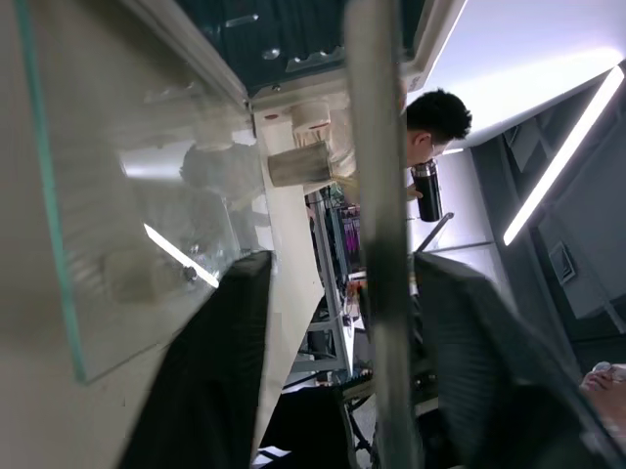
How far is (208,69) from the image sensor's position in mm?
298

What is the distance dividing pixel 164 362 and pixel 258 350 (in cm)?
2.0

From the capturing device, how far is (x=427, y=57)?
337mm

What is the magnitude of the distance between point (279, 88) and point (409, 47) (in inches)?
5.02

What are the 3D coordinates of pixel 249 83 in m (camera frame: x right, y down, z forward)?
(-0.059, -0.143, 0.360)

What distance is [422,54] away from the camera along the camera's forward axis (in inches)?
13.26

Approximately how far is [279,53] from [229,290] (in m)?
0.298

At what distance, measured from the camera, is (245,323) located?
2.85 inches

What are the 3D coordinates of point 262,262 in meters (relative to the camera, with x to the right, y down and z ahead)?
(-0.012, 0.006, 0.090)

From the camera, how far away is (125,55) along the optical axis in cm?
19.8

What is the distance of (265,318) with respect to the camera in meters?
0.089

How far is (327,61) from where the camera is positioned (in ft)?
1.143

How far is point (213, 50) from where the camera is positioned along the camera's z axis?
0.288 metres

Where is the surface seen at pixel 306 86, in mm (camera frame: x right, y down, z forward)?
(-6, -148, 381)

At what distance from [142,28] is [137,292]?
15.0 cm

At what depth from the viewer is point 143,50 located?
8.49 inches
